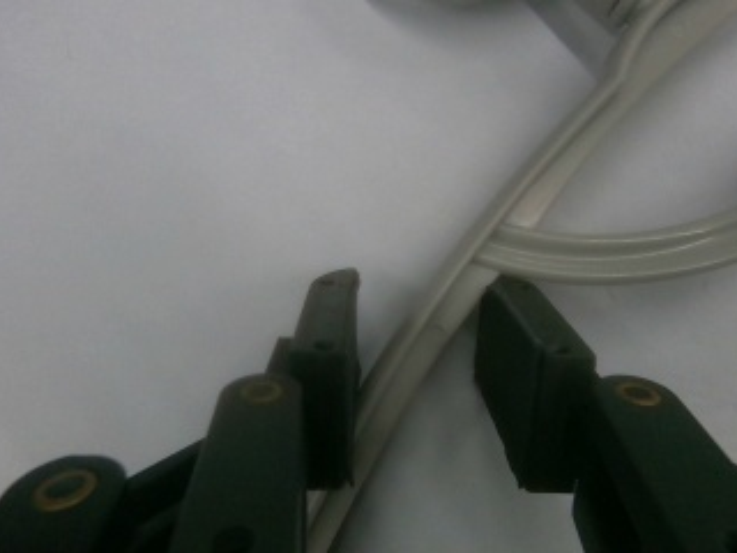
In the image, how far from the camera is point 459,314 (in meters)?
0.088

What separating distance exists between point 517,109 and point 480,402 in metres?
0.067

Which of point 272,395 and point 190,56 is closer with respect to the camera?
point 272,395

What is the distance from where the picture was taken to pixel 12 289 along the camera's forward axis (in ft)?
0.382

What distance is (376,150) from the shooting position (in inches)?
4.55

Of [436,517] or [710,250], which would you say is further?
[436,517]

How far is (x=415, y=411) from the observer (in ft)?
0.362

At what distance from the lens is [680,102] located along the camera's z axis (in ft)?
0.371

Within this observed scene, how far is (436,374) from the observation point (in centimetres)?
11.1

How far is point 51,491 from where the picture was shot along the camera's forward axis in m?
0.054

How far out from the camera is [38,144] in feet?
0.391

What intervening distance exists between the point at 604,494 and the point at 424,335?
37 mm

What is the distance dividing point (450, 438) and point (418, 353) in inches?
1.25

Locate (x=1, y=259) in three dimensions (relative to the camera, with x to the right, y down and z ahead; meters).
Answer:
(-0.086, -0.004, 0.117)

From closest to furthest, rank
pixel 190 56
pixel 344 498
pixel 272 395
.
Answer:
pixel 272 395, pixel 344 498, pixel 190 56

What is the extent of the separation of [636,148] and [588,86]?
0.059 feet

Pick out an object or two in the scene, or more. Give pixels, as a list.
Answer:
- grey plastic hanger (528, 208)

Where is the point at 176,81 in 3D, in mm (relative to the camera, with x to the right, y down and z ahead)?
(-46, -46, 119)
